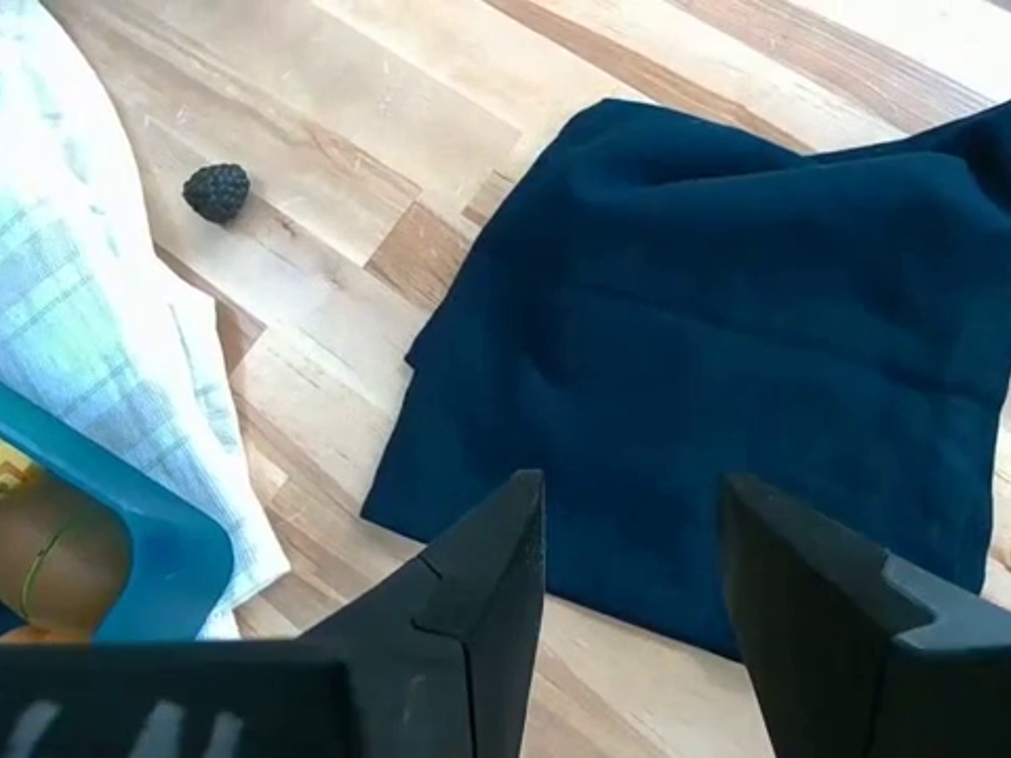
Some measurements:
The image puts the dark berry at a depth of 29.4 centimetres.
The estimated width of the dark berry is 2.6 centimetres.
